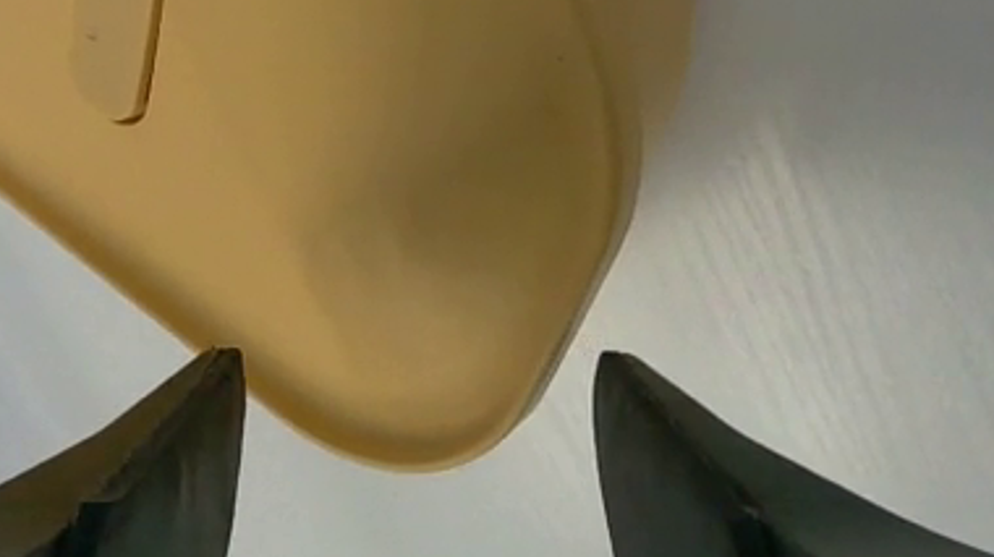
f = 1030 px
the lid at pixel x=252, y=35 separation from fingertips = 5.6 cm
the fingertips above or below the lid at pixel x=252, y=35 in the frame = below
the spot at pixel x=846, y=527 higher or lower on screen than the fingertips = lower
